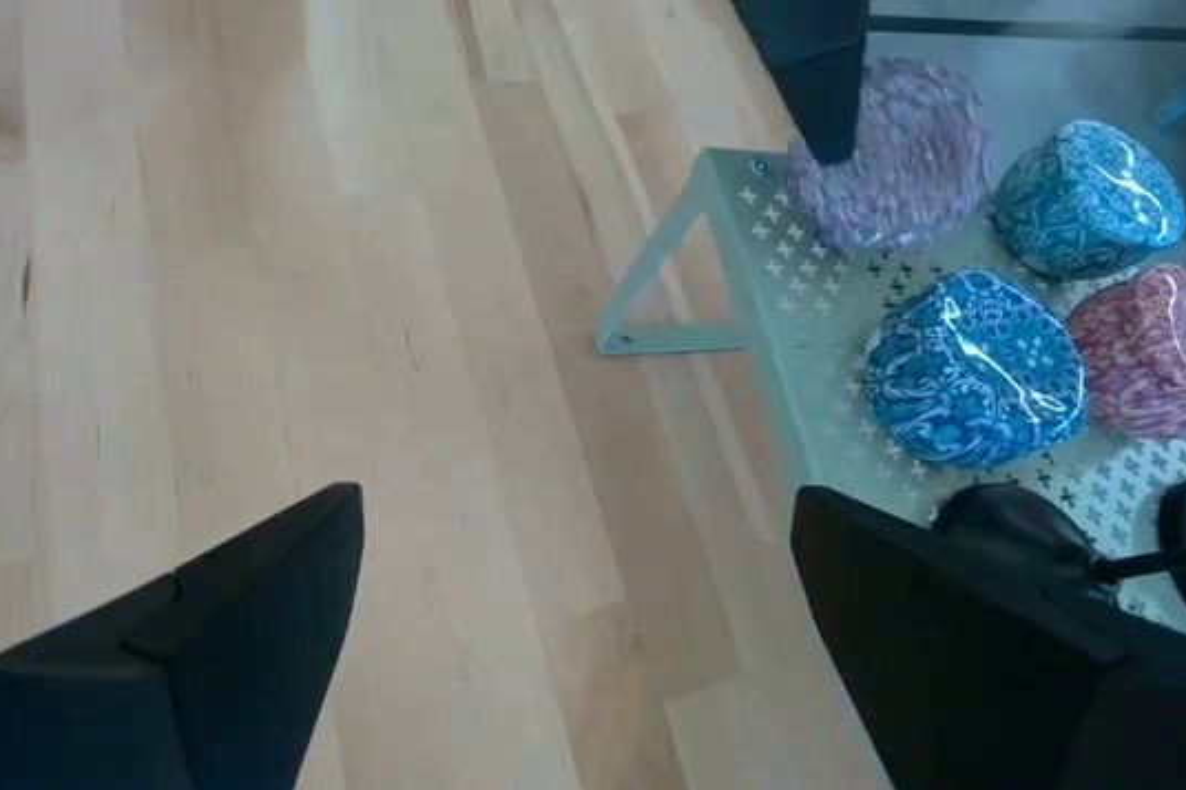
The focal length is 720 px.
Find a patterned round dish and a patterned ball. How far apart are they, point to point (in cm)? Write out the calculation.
Patterned round dish: pixel (1149, 324), depth: about 25.6 cm
Patterned ball: pixel (976, 390), depth: about 21.4 cm
Gap across the image: about 9.2 cm
Depth gap = 25.6 - 21.4 = 4.2 cm
Distance = sqrt(gap across the image^2 + depth gap^2) = sqrt(9.2^2 + 4.2^2) = 10.1 cm
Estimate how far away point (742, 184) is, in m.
0.277
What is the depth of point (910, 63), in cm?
26.1
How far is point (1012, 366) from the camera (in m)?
0.223
